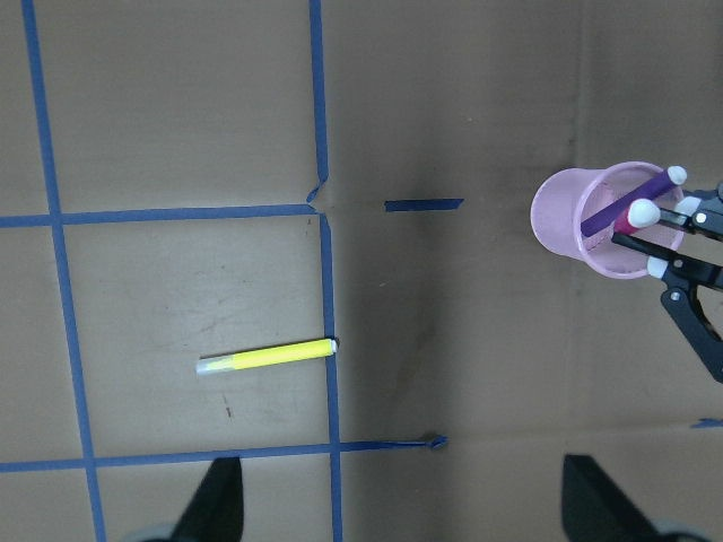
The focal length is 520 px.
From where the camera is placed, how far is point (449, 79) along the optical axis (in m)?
0.47

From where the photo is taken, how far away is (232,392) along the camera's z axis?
50.8 centimetres

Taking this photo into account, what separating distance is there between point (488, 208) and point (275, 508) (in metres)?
0.37

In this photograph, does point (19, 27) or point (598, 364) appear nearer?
point (19, 27)

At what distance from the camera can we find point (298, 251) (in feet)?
1.60

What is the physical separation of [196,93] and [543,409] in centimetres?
45.0

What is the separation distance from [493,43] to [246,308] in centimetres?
33.0

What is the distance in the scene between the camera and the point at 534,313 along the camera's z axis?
1.684 ft

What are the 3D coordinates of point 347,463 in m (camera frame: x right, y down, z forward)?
(-0.019, 0.195, 0.529)

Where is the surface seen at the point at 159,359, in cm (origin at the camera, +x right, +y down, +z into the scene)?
(-19.6, 8.5, 49.8)

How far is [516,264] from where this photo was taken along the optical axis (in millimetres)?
503

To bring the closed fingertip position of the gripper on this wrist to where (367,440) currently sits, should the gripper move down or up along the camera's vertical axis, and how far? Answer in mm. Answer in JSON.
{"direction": "down", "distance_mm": 113}

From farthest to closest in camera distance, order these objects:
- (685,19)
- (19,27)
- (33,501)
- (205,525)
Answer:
1. (33,501)
2. (685,19)
3. (19,27)
4. (205,525)

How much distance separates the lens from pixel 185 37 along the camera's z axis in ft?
1.47

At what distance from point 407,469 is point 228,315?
23.9cm

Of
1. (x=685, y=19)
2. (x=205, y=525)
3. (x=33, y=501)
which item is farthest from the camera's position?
(x=33, y=501)

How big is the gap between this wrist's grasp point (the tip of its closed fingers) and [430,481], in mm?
414

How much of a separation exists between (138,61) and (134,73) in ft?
0.04

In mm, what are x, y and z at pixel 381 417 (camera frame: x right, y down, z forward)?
(15, 147, 522)

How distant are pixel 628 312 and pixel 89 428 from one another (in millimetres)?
541

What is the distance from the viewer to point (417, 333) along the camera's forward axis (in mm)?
509

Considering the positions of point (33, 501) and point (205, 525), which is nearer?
point (205, 525)

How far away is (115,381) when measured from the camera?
499 mm

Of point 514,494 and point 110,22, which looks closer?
point 110,22

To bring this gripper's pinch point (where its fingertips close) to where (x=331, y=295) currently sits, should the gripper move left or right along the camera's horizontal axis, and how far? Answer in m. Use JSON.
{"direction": "left", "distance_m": 0.045}

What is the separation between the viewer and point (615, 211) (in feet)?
1.39

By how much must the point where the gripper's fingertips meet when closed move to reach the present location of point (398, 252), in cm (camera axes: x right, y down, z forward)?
(1.8, -7.6, 33.3)
